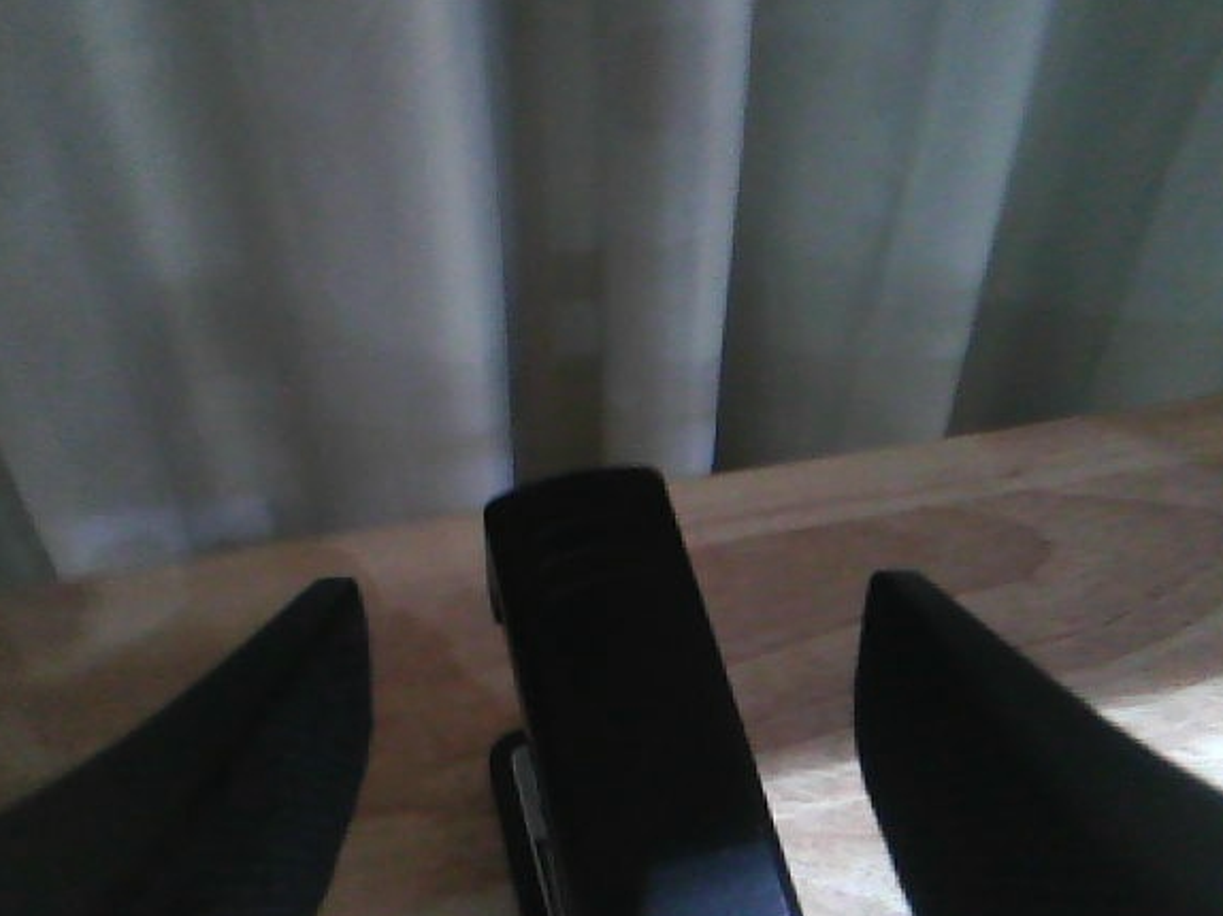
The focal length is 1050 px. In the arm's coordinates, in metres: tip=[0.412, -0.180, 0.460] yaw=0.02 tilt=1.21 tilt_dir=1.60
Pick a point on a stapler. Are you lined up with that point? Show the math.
Stapler: at (625, 729)
Going straight down, the gripper lands at: (607, 887)
Offset right in the picture ≈ 0.003 m
Offset up in the picture ≈ 0.023 m
Picture right, in the arm's axes = (cos(yaw), sin(yaw)) = (cos(0.02), sin(0.02)) = (1.000, 0.020)
Picture up, in the arm's axes = (-sin(yaw), cos(yaw)) = (-0.020, 1.000)
Move = offset right × picture right + offset up × picture up = 0.003 × (1.000, 0.020) + 0.023 × (-0.020, 1.000) = (0.003, 0.023) m
Target = tip + move = (0.412, -0.180) + (0.003, 0.023) = (0.415, -0.157) m
Length of the move = √(0.003² + 0.023²) = 0.023 m
Lined up (within 0.02 m)? 0.023 ≥ 0.02, so no
